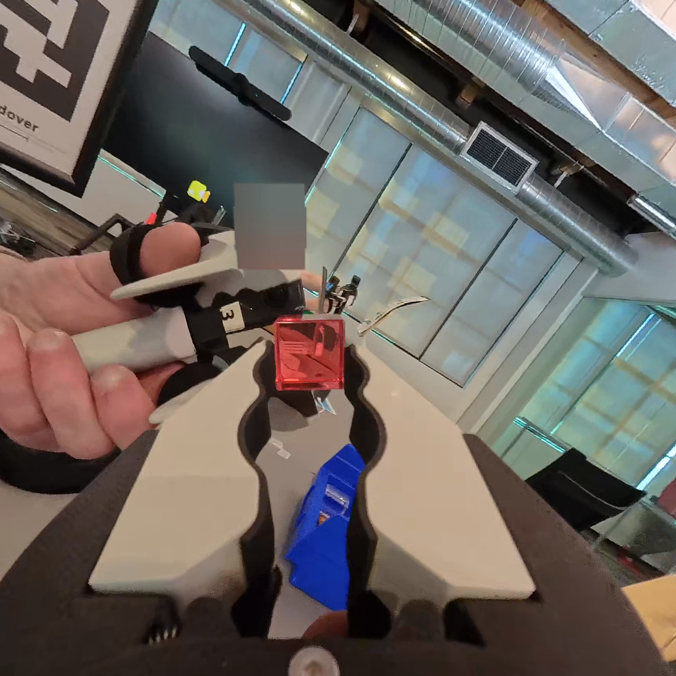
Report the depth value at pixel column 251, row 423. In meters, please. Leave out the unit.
0.1
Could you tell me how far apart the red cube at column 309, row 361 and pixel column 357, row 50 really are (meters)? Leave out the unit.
4.8
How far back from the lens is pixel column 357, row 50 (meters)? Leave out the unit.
4.2
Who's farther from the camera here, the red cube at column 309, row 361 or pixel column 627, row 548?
pixel column 627, row 548
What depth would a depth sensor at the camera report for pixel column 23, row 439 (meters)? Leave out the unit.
0.2
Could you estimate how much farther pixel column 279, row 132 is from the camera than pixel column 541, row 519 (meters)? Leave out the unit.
3.5
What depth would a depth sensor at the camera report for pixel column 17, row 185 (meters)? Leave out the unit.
4.5
